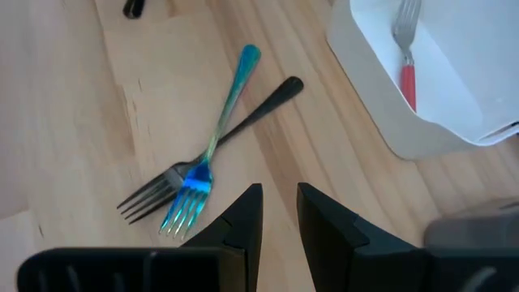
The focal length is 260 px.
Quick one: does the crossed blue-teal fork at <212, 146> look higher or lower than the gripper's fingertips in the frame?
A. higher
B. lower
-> A
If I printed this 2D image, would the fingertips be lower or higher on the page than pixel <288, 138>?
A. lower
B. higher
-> A
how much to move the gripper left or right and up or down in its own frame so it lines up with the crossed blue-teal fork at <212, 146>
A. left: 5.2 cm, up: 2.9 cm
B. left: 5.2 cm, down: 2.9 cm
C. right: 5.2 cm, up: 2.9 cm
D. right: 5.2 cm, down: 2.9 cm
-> B
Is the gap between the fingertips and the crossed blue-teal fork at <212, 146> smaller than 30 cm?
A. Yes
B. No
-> A
